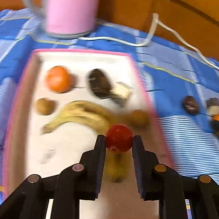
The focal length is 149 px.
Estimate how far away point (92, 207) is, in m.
0.132
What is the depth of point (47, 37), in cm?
31.8
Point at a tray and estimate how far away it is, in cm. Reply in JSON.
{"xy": [123, 70], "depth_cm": 29.2}
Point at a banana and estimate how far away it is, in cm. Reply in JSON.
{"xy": [76, 116], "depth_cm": 18.4}
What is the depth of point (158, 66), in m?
0.356
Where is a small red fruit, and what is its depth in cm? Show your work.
Position in the image: (119, 134)
Edge pixels: (116, 152), (122, 124)
Size in the image = sqrt((122 - 116)^2 + (152 - 124)^2) = 29 px
Real size: about 2.4 cm
Distance = focal length * real size / size in the image = 149 * 2.4 / 29 = 12.3 cm
